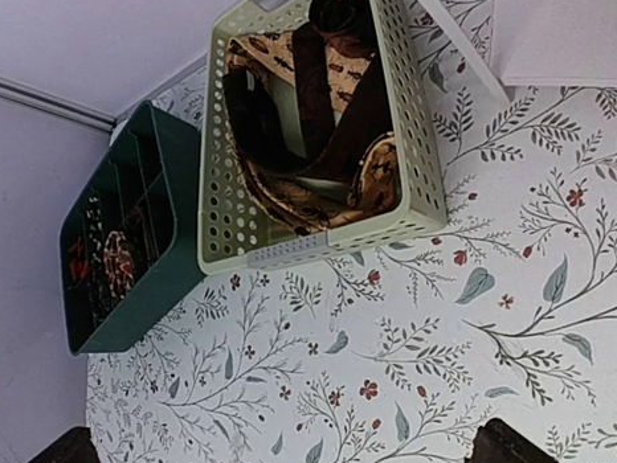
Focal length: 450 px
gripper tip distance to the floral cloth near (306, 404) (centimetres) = 31.4
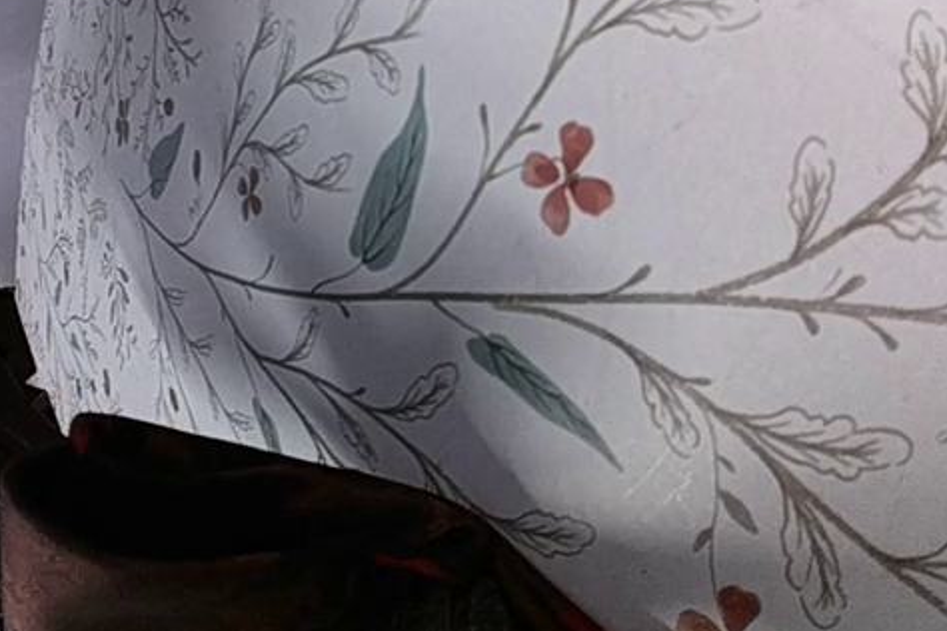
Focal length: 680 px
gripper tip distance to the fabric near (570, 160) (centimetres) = 6.7
